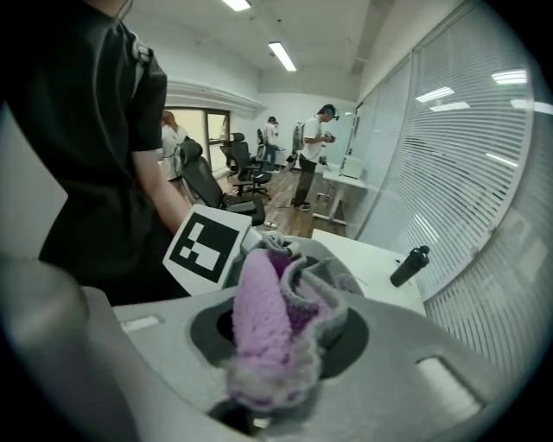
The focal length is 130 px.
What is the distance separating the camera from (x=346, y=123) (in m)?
3.020

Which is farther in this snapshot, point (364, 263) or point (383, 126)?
point (383, 126)

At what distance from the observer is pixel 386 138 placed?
3.673ft

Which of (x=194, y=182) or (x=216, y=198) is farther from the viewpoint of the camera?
(x=216, y=198)

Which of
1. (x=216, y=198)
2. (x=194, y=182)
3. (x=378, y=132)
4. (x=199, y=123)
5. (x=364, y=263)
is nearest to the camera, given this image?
(x=364, y=263)

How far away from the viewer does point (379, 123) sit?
1311 millimetres

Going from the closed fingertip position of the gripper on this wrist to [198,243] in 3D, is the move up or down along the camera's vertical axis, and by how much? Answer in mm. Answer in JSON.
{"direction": "up", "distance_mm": 25}

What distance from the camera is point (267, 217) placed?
2036 mm

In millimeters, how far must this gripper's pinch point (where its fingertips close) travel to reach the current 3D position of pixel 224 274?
47

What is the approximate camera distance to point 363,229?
4.620 ft

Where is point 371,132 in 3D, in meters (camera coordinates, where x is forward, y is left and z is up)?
(1.637, -1.472, 1.381)

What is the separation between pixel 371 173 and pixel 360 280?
1568 millimetres

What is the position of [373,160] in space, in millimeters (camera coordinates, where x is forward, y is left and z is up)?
(1459, -1263, 778)

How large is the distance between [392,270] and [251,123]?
5162mm

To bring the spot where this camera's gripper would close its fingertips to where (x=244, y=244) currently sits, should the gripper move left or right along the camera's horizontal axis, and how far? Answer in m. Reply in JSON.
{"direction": "left", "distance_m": 0.031}

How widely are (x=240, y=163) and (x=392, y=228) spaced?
2.273m

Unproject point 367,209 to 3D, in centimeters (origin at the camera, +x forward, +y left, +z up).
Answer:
(140.4, -105.6, 10.2)

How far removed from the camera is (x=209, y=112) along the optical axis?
2.856m

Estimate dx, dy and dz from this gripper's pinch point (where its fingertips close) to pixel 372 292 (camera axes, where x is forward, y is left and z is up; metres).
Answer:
(0.315, -0.383, -0.249)

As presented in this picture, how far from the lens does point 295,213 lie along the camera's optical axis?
2.200m

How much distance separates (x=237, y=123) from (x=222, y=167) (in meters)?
1.746

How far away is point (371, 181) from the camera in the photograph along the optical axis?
1455 mm

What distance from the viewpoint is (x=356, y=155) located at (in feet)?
7.811

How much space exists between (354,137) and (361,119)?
547 millimetres

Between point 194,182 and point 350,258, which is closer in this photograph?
point 350,258

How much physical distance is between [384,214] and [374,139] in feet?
4.176

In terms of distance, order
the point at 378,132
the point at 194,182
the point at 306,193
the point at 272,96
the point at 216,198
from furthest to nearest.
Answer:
the point at 272,96
the point at 306,193
the point at 378,132
the point at 216,198
the point at 194,182
